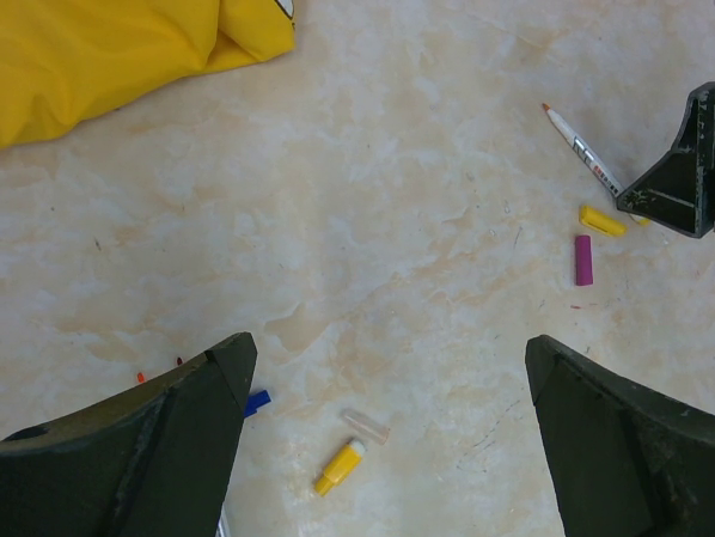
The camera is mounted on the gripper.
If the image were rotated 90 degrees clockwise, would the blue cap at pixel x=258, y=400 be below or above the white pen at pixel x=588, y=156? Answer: Above
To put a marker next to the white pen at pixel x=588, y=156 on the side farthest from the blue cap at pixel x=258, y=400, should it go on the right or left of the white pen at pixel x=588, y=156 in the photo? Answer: Right
